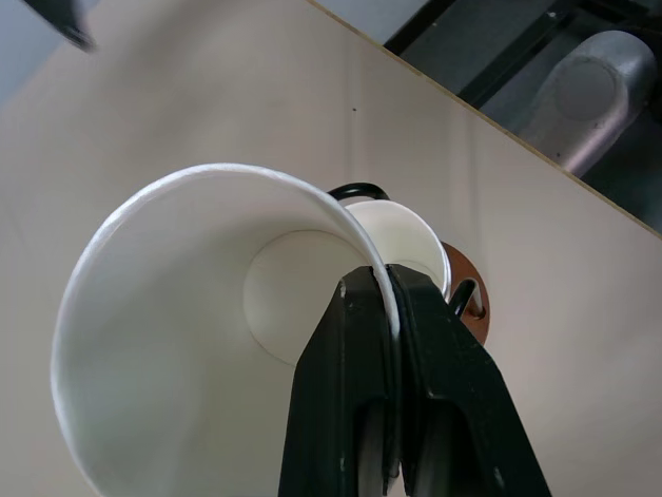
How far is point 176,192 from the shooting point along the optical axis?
84mm

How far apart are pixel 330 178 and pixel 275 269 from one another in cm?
20.6

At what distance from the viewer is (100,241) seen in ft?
0.271

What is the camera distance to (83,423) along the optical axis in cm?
8.2

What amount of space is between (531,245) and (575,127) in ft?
0.686

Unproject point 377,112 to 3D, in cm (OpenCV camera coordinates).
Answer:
(3.8, -11.1, 33.7)

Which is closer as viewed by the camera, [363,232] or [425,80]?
[363,232]

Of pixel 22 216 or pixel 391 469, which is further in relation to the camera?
pixel 22 216

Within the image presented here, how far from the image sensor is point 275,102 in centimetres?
37.5

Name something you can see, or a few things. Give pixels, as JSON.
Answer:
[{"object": "paper cup", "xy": [196, 341]}]

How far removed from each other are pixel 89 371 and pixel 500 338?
244 mm

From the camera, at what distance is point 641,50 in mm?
362

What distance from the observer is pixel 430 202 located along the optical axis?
12.01 inches

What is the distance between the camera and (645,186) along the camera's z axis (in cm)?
83.4

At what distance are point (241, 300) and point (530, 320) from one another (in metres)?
0.201

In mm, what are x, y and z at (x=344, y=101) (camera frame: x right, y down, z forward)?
(11, -124, 351)

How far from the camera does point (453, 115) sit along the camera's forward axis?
31.4 centimetres

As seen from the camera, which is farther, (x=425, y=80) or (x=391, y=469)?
(x=425, y=80)
